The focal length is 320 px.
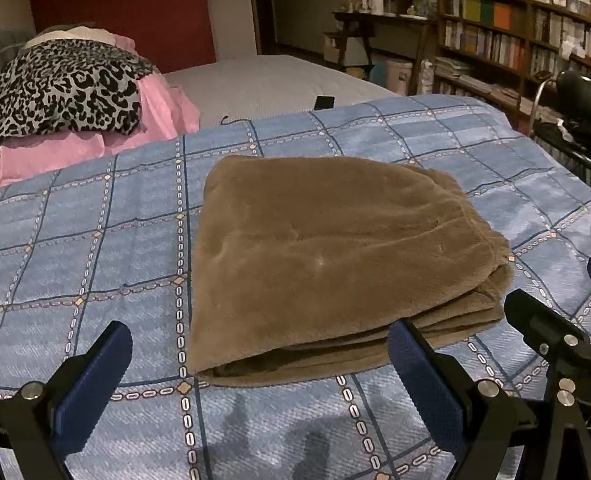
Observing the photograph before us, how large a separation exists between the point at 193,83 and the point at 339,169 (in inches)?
73.05

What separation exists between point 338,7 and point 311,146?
3436 mm

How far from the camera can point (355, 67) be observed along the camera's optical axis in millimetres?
3095

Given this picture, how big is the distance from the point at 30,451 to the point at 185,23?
11.524 feet

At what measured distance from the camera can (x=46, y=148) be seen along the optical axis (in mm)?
699

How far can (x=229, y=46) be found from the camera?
3.157 metres

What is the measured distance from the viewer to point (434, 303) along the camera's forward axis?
231 mm

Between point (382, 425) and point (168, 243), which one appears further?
point (168, 243)

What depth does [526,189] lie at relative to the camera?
44.7cm

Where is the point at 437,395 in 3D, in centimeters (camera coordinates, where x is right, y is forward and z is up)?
(4.2, 7.8, -4.4)

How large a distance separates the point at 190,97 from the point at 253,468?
5.582ft

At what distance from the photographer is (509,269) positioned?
26.0cm

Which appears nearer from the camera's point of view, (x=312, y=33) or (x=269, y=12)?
(x=312, y=33)

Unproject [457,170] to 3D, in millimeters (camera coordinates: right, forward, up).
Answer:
(283, 494, 116)

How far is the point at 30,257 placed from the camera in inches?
13.83

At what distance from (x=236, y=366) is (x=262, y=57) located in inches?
105.07

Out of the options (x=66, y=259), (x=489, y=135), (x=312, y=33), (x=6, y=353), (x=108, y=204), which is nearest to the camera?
(x=6, y=353)

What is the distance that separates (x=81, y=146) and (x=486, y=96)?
2.418 metres

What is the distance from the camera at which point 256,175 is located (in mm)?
316

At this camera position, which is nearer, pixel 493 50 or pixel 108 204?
pixel 108 204

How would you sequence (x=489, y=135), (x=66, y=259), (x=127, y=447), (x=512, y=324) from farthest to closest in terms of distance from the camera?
(x=489, y=135) > (x=66, y=259) > (x=127, y=447) > (x=512, y=324)

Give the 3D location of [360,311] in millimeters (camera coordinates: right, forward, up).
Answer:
(47, 223, -51)

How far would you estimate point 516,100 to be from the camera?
5.376 feet
